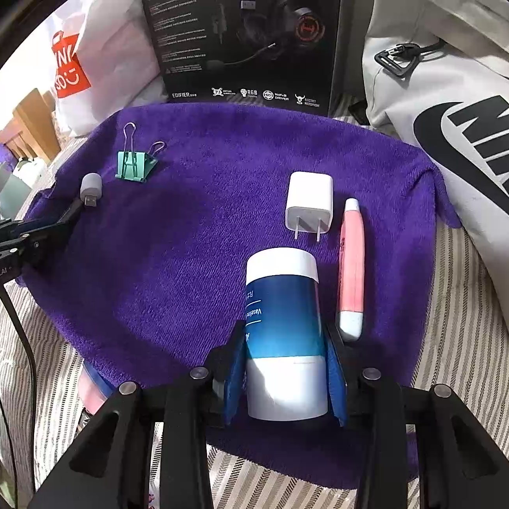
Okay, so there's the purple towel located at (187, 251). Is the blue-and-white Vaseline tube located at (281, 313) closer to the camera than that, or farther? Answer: Closer.
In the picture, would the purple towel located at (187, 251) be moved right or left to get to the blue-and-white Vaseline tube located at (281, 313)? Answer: Right.
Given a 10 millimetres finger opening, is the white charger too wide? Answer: Yes.
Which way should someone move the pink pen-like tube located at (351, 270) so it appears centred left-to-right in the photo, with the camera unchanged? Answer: Left.
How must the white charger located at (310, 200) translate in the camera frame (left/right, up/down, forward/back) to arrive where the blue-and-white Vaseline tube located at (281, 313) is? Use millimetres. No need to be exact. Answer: Left 16 millimetres, down 56 millimetres, back 35 millimetres.
